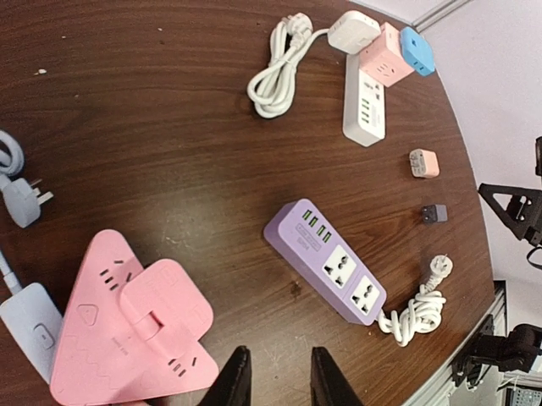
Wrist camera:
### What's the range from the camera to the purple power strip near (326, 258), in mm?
275

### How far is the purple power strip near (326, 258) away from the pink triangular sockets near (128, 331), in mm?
190

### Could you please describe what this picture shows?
Several power strips, plugs and bundled white cords in pink, purple, white and blue lie on a dark brown wood-grain surface, with black gripper tips at the bottom edge.

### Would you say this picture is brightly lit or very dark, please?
Brightly lit

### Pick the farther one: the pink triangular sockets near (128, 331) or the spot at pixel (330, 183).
spot at pixel (330, 183)

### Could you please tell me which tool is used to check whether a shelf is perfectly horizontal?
A spirit level

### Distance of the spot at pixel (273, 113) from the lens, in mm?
287

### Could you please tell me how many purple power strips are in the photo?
Just one

